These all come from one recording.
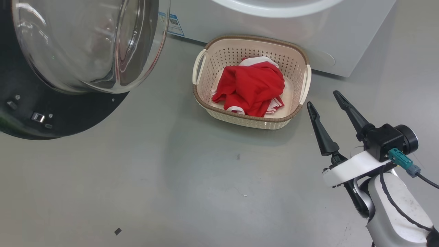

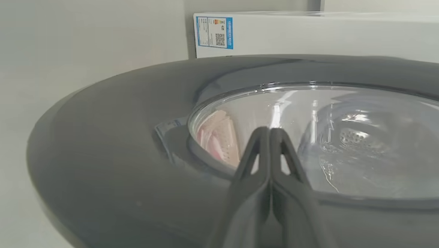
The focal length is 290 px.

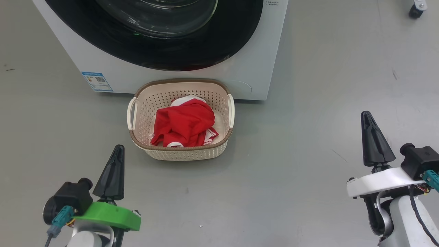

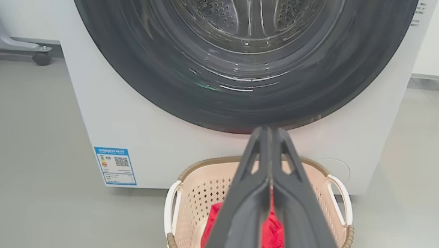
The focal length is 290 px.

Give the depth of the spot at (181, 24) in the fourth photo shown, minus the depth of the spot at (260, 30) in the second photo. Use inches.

-3.0 in

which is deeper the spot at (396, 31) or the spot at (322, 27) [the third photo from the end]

the spot at (322, 27)

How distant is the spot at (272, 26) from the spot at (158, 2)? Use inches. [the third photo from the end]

9.5 in

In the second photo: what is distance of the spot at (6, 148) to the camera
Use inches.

18.2 in

